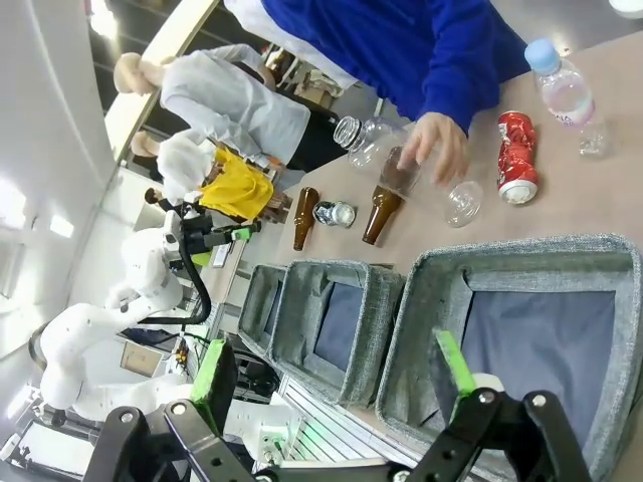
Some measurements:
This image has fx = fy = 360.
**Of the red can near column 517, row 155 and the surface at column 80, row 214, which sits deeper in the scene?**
the surface at column 80, row 214

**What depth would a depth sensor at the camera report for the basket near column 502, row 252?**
0.35 metres

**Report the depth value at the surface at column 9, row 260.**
2.45 metres

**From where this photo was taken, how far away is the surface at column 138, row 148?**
2.38 metres

